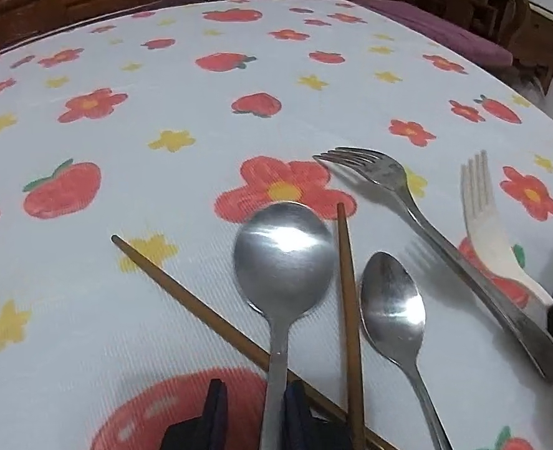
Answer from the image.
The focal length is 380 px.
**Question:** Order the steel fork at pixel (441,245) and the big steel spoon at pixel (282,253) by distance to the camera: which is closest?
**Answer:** big steel spoon

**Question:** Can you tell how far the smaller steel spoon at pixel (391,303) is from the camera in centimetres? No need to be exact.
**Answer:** 14

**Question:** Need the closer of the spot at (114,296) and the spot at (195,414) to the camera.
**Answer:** spot at (195,414)

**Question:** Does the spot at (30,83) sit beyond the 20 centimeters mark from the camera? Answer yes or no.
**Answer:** yes

